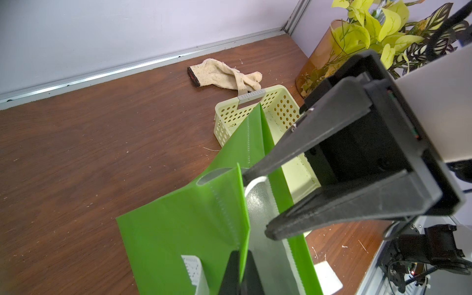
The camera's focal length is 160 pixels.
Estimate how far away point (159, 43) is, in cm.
42.4
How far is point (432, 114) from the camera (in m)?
0.09
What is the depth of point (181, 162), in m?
0.37
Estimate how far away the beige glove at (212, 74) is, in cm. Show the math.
True size ≈ 20.7 cm
Opposite edges: (187, 69), (259, 84)
Apparent size = √((259 − 187)² + (84 − 69)²) = 74 px
Distance = focal length × true size ÷ apparent size = 160 × 20.7 ÷ 74 = 44.8 cm
